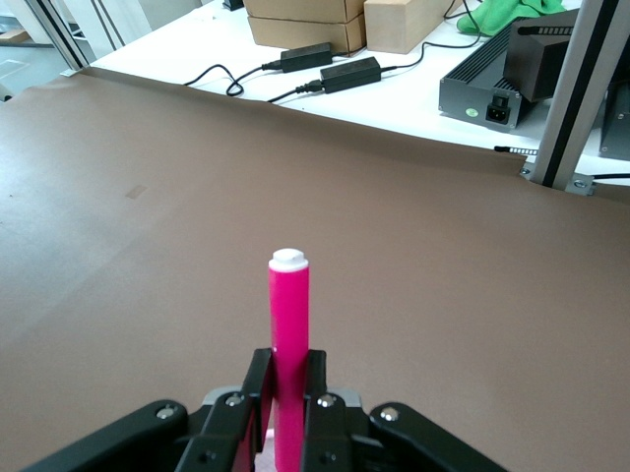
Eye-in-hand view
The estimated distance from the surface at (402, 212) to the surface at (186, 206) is 11.9 in.
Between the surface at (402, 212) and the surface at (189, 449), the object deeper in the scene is the surface at (402, 212).
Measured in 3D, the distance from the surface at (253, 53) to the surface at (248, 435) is 37.5 in.
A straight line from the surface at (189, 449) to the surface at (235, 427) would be 0.7 in long.
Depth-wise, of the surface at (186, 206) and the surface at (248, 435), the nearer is the surface at (248, 435).
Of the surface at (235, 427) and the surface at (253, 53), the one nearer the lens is the surface at (235, 427).
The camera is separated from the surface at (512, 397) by 11.8 in.
